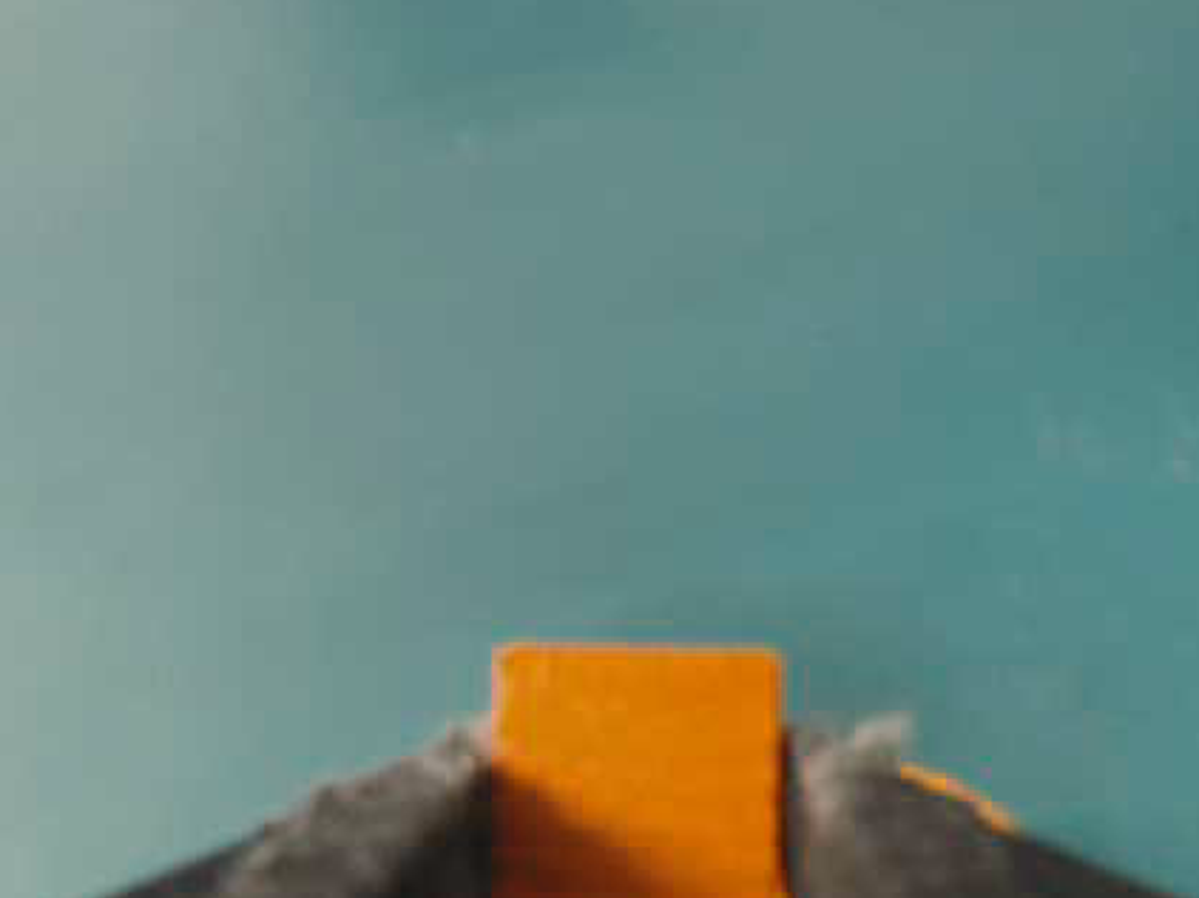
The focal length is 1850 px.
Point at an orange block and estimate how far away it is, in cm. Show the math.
Position in the image: (637, 751)
Opposite edges: (495, 788), (779, 788)
Apparent span = 779 - 495 = 284 px
Physical span ≈ 2.2 cm
Distance from the camera = focal length × physical span / apparent span = 1850 × 2.2 / 284 = 14.3 cm
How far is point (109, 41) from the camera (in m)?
0.36
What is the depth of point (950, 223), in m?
0.35
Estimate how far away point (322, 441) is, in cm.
34.1
